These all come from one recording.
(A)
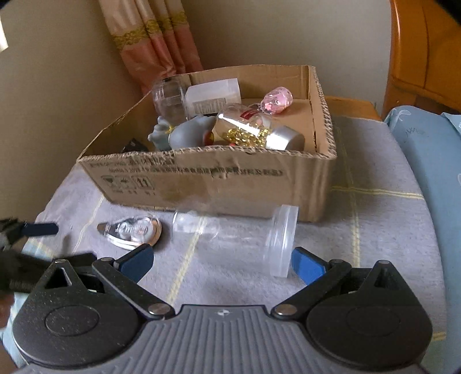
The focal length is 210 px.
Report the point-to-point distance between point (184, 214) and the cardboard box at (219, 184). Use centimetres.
Around 6.5cm.
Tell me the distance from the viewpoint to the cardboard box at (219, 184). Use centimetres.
The depth is 16.7cm.
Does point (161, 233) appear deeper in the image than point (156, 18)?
No.
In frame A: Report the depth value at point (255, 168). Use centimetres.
The depth is 14.5cm.
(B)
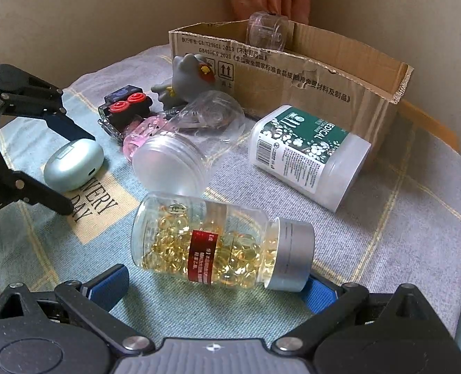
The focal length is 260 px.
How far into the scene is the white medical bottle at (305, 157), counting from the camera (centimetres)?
It's about 17.2cm away.
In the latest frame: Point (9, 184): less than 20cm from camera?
Yes.
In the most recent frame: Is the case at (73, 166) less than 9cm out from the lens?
No.
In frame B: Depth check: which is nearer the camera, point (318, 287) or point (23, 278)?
Point (318, 287).
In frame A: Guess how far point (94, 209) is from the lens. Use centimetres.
The depth is 25.1cm.
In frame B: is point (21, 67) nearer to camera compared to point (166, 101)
No.
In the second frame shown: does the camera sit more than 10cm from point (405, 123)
Yes.
